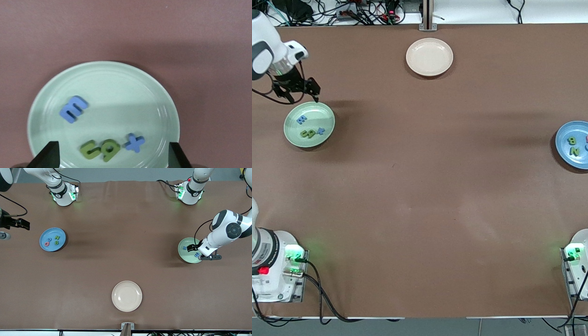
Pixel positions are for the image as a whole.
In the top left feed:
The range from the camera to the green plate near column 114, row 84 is 25cm.
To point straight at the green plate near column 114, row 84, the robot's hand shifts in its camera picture up.
